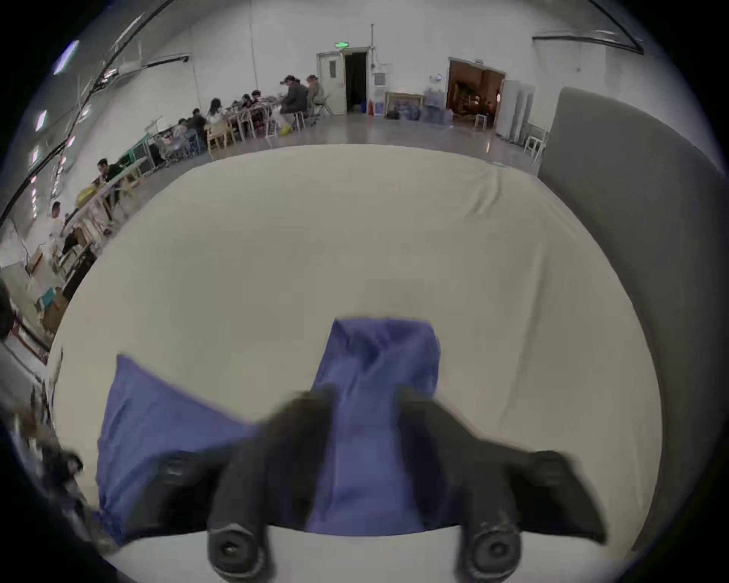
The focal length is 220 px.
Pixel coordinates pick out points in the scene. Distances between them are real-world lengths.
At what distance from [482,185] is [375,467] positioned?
0.73 meters

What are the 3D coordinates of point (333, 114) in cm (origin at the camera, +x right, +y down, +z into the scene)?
(-87.9, -513.0, 480.7)

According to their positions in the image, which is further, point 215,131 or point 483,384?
point 215,131

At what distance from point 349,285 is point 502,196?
0.56 m

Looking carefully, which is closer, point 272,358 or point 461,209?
point 272,358

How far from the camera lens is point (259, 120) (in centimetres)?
361.1

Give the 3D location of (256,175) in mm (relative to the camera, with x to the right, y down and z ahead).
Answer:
(-391, -422, 644)

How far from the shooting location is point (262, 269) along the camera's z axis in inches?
13.52

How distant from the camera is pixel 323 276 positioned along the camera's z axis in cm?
33.1

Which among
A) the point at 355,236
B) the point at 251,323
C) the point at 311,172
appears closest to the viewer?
the point at 251,323

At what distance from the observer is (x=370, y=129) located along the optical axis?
342.1 centimetres

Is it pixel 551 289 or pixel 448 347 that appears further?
pixel 551 289

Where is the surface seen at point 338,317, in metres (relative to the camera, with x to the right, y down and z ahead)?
(-0.035, 0.034, 0.285)

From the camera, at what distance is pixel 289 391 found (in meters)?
0.22

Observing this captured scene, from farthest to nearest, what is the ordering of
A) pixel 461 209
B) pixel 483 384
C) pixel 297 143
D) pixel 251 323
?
pixel 297 143 > pixel 461 209 > pixel 251 323 > pixel 483 384

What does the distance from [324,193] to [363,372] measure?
47.6 centimetres

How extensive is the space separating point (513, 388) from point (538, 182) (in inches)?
37.70

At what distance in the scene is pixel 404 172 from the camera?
59.5cm

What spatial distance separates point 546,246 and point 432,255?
0.31 metres

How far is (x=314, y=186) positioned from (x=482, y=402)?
1.959 ft

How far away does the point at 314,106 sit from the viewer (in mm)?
3634

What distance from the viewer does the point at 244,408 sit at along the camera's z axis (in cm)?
20.7

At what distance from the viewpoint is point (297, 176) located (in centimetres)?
59.5
